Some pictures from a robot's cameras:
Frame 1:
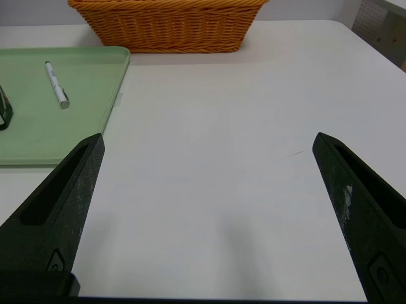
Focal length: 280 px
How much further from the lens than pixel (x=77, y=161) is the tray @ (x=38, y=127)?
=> 19.6 cm
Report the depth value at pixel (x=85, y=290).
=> 17.1 cm
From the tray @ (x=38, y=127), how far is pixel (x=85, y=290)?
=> 19.8 cm
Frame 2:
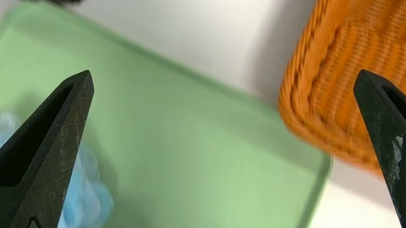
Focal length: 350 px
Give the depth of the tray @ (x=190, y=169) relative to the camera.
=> 35.3 cm
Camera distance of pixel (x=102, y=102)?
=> 36.4 cm
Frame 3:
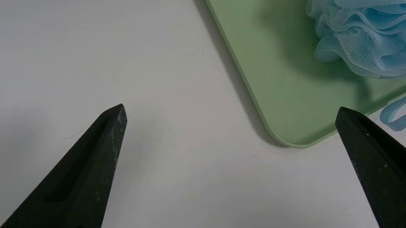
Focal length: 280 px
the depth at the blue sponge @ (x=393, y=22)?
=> 20.1 cm
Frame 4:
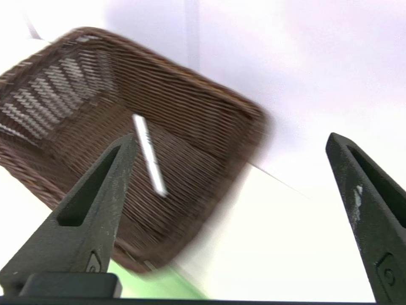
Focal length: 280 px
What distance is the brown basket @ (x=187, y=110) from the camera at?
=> 34.6 cm
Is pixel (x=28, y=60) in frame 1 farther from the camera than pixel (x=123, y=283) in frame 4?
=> yes
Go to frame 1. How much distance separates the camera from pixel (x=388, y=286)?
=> 7.3 cm
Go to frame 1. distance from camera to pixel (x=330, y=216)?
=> 22.1 cm
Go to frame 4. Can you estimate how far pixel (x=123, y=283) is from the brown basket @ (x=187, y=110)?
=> 20.9 cm
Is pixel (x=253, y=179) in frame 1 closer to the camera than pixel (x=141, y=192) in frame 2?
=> yes
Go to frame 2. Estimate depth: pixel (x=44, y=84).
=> 36.4 cm
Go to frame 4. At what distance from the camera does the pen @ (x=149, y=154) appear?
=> 37.4 cm
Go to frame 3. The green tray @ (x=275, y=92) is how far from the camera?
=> 26.5 cm
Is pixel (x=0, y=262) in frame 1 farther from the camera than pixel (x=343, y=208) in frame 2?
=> no
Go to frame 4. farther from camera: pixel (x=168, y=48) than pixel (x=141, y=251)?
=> yes
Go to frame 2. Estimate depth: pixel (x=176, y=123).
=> 36.2 cm
